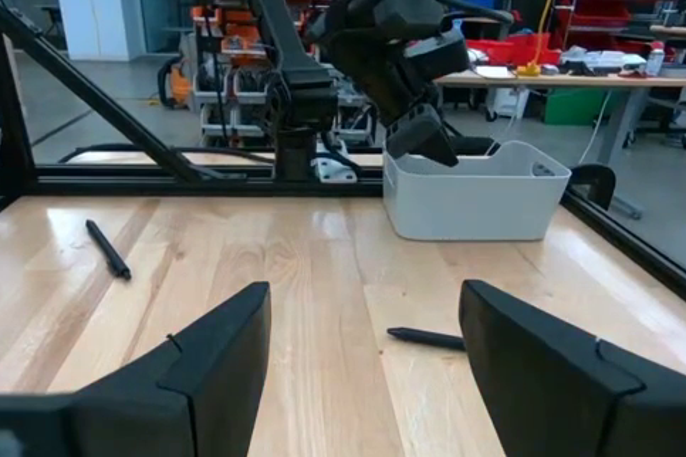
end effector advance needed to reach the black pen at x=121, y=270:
11.6 inches
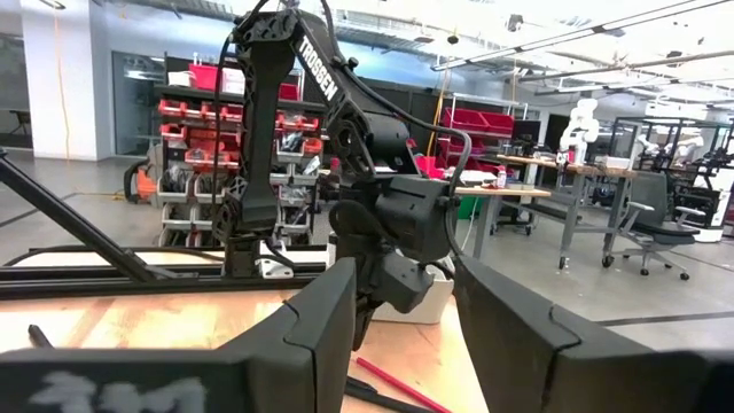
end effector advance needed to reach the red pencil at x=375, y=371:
9.5 inches
